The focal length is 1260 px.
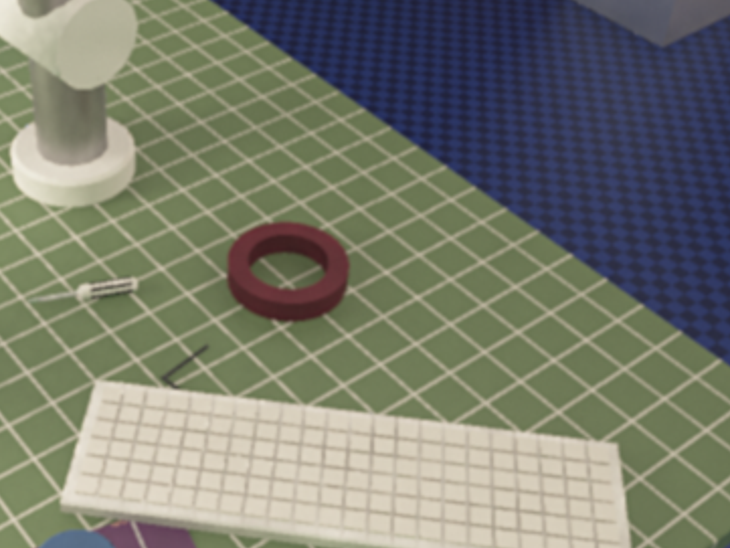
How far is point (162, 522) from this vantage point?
3.197 ft

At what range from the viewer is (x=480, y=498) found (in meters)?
1.011

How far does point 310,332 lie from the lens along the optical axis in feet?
3.772

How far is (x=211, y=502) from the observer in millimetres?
979

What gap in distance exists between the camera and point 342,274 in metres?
1.176

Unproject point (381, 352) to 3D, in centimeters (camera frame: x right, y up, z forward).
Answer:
(1.3, -7.0, 114.0)

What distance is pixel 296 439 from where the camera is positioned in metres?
1.034

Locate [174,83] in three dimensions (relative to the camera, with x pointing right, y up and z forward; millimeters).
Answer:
(-217, 218, 1424)

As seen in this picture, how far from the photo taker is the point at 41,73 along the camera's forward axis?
1171 millimetres

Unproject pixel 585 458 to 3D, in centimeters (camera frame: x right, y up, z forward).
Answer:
(17.5, -14.7, 105.7)

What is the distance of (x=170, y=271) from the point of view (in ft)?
3.907

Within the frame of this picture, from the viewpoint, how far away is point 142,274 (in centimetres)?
118.5
